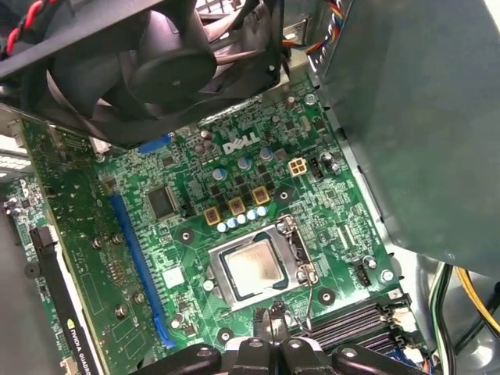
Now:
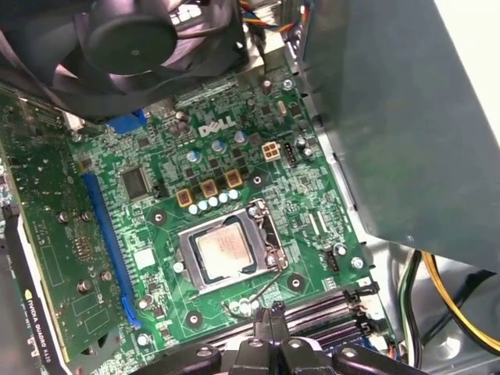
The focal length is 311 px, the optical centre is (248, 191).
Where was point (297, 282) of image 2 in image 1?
[327, 296]
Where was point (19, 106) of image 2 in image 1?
[49, 133]
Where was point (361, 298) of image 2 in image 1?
[393, 310]
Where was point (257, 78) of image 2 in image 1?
[280, 94]
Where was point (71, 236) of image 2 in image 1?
[105, 261]
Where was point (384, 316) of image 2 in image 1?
[417, 328]
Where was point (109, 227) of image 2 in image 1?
[137, 247]
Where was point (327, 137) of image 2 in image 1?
[351, 150]
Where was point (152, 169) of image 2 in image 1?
[178, 187]
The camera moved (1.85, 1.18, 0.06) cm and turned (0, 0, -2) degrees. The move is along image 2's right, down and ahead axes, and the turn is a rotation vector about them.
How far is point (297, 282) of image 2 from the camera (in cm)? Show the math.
In image 1: (327, 296)
Lens distortion: small
Without the rotation = (327, 296) rotated by (0, 0, 2) degrees = (323, 299)
Shift in x = 323 - 297 = 26 px
Pixels from centre = 323 - 248 = 75 px
Depth = (focal length * move right - pixels from centre * move ahead) / shift = (311 * 1.85 - 75 * 0.06) / 26 = (575.35 - 4.5) / 26 = 570.85 / 26 = 22.0 cm
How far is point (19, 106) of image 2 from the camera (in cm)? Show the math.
In image 1: (49, 133)
Lens distortion: small
Without the rotation = (49, 133) rotated by (0, 0, 2) degrees = (51, 126)
Shift in x = 51 - 19 = 32 px
Pixels from centre = 51 - 248 = -197 px
Depth = (focal length * move right - pixels from centre * move ahead) / shift = (311 * 1.85 - (-197) * 0.06) / 32 = (575.35 - (-11.82)) / 32 = 587.17 / 32 = 18.3 cm
